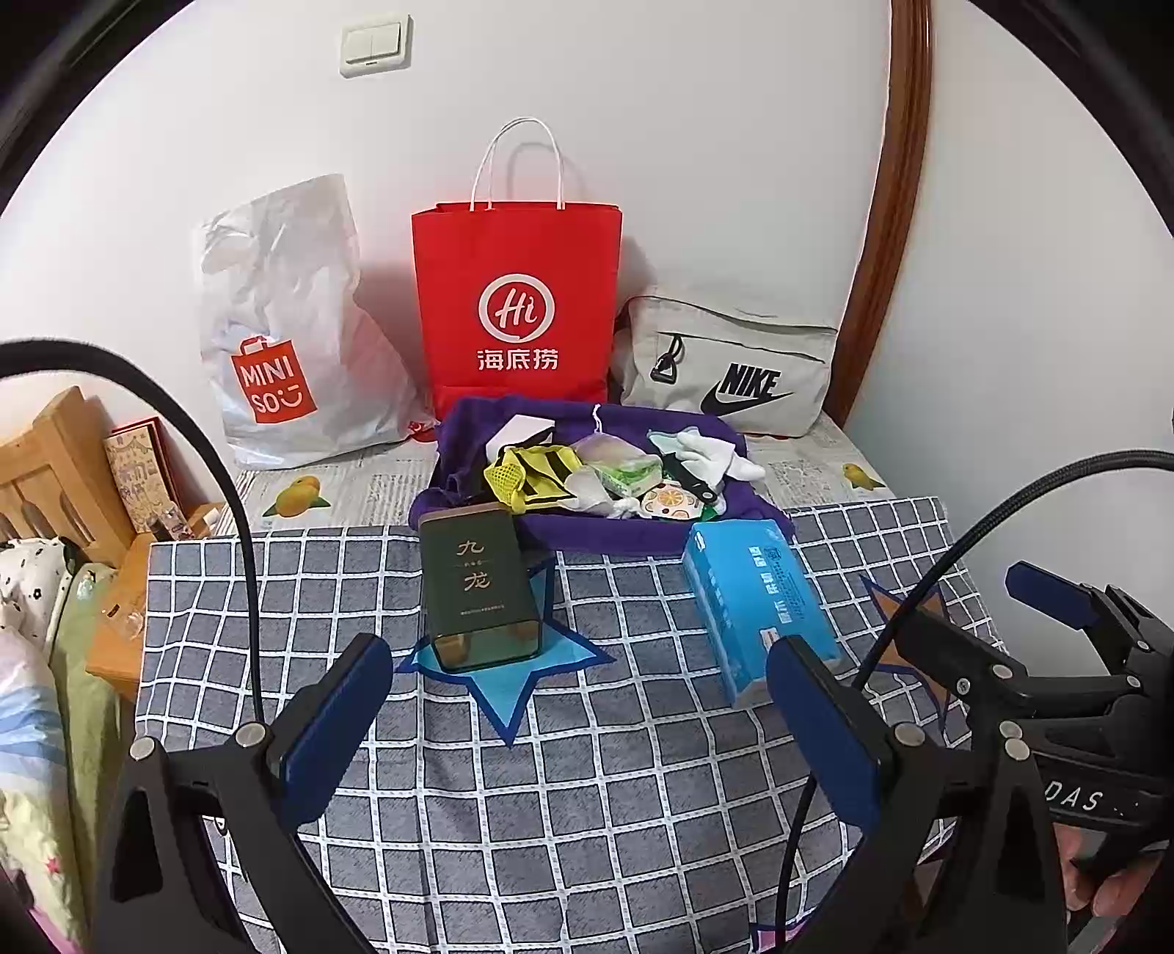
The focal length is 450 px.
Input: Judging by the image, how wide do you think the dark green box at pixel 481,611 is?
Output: Probably around 78 mm.
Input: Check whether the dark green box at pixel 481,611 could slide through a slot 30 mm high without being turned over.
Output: No.
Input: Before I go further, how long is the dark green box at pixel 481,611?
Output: About 130 mm, I think.
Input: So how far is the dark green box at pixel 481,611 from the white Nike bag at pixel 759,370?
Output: Straight line: 467 mm.
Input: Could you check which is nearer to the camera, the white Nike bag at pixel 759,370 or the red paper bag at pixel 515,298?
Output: The red paper bag is nearer.
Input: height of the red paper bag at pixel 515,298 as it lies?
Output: I'd say 267 mm.
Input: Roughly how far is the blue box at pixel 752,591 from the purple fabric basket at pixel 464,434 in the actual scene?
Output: 359 mm or so.
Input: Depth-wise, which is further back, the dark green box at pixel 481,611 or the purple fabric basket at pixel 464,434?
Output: The purple fabric basket is further.
